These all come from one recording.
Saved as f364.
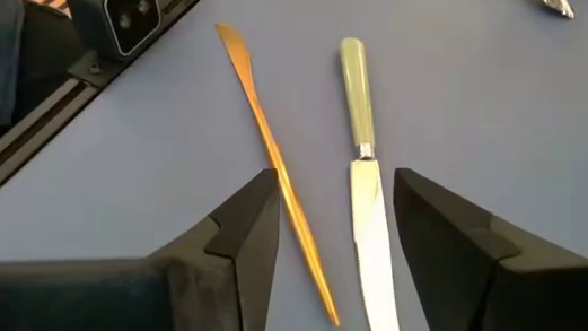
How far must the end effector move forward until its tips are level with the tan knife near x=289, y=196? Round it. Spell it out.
nine centimetres
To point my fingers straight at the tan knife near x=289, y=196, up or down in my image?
down
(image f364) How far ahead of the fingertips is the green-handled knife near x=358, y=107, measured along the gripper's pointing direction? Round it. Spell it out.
fifteen centimetres
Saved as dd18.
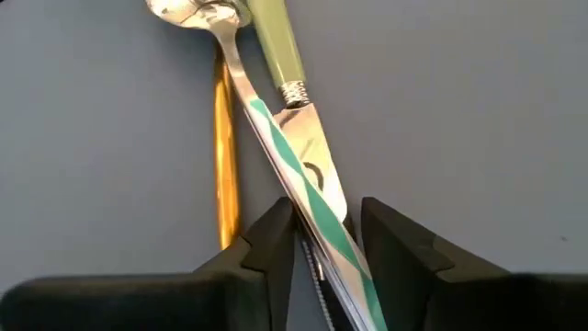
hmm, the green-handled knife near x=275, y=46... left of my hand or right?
left
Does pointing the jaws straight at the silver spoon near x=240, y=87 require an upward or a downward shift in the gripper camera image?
up
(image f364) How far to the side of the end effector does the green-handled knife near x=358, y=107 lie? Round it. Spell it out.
right by three centimetres
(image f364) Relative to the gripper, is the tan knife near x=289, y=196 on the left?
yes
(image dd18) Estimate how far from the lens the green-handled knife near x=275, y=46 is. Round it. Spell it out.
twelve centimetres
